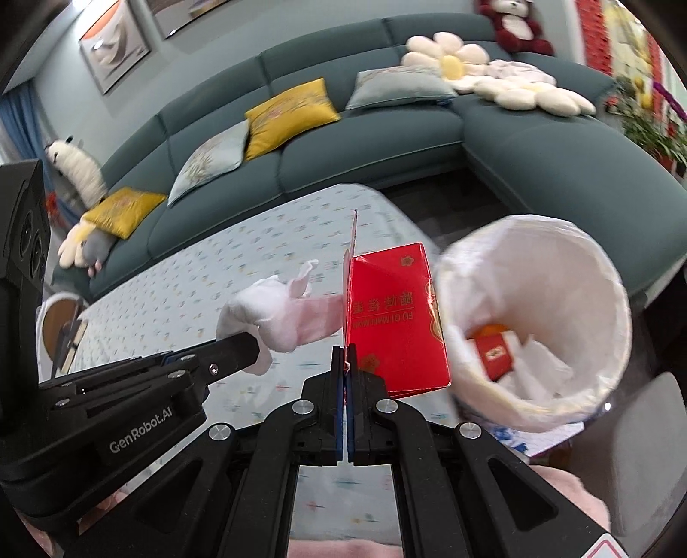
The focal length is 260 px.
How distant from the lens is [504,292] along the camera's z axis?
0.367 meters

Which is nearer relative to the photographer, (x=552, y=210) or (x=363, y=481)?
(x=363, y=481)

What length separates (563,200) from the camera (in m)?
0.403

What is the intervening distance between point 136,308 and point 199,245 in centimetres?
23.1

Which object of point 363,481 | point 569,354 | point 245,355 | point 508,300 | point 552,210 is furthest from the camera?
point 552,210

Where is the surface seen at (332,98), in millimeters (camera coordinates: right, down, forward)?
(-62, -930, 1059)

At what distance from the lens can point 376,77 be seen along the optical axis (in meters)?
0.846

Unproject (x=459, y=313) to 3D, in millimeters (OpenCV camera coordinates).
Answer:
(153, 33, 335)

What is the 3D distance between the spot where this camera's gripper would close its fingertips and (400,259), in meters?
0.065

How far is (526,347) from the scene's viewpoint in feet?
1.077

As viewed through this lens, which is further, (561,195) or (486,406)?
(561,195)

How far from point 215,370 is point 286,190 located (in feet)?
2.889

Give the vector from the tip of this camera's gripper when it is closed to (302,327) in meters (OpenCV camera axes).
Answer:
(-0.024, -0.016, 0.007)

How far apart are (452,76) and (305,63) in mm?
768

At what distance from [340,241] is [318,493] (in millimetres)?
340

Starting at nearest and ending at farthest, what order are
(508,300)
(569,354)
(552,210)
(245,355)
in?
1. (245,355)
2. (569,354)
3. (508,300)
4. (552,210)

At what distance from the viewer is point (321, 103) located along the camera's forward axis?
0.927m

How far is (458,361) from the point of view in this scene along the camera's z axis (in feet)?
0.697

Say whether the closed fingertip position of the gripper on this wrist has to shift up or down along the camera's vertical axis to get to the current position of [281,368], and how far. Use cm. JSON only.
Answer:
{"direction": "down", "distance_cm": 5.6}

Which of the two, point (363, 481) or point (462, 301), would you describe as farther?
point (462, 301)

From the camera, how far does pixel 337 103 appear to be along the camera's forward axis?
1064 millimetres

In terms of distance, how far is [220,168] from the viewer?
3.075 feet

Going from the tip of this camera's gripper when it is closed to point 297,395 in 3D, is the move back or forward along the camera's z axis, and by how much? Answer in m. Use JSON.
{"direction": "forward", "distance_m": 0.140}

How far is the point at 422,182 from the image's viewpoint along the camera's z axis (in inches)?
46.61

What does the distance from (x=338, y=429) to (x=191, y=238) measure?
1.096m

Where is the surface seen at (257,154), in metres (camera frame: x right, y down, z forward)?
(-0.366, -0.562, 0.973)

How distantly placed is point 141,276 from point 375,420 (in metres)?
0.799
